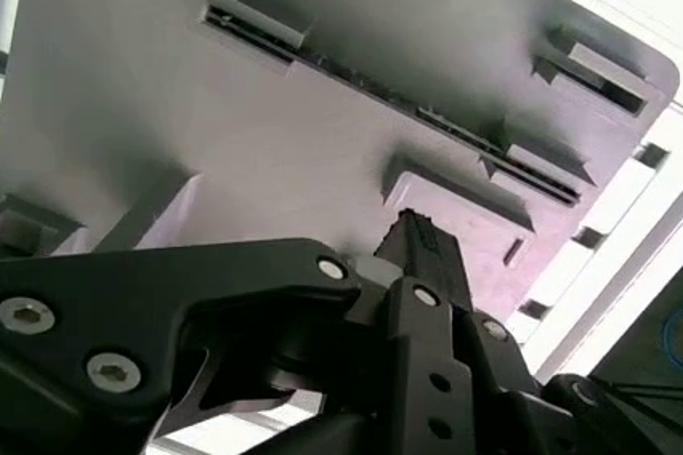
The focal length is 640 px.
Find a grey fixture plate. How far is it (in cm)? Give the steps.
Location: (129, 88)
Opposite edges: (16, 31), (634, 147)
Size in the image = sqrt((634 - 16)^2 + (147 - 31)^2) = 629 px
Physical size: about 22.5 cm
Distance from the camera = focal length * physical size / size in the image = 640 * 22.5 / 629 = 22.9 cm
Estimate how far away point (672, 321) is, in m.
1.27
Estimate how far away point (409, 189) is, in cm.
23.3
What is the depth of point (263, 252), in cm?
11.4
